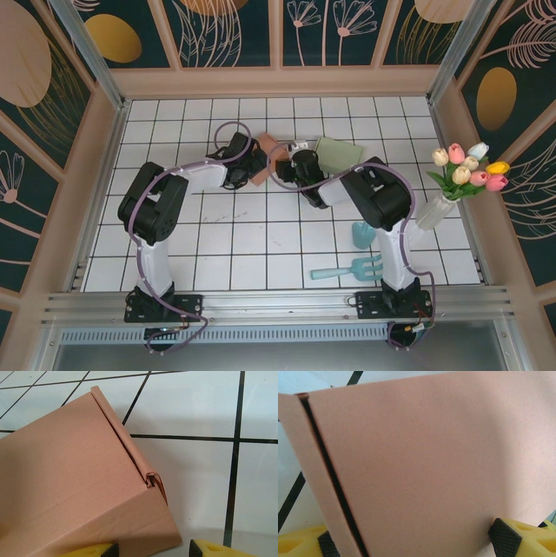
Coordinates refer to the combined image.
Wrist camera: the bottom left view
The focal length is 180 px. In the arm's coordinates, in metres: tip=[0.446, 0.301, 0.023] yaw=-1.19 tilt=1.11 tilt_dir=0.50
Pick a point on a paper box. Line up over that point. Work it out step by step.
Paper box: at (68, 486)
Spot straight below the gripper: (151, 551)
Error right in the image: about -0.034 m
Error up in the image: about 0.025 m
Image right, in the arm's axes = (cos(yaw), sin(yaw)) = (cos(-1.19), sin(-1.19)) = (0.372, -0.928)
Image up, in the arm's axes = (-sin(yaw), cos(yaw)) = (0.928, 0.372)
Move = error right * image right + error up * image up = -0.034 * (0.372, -0.928) + 0.025 * (0.928, 0.372) = (0.011, 0.041) m
New position = tip + move = (0.446, 0.301) + (0.011, 0.041) = (0.457, 0.342) m
Length of the move = sqrt(0.011^2 + 0.041^2) = 0.042 m
Already lined up (within 0.02 m)? 0.042 >= 0.02, so no
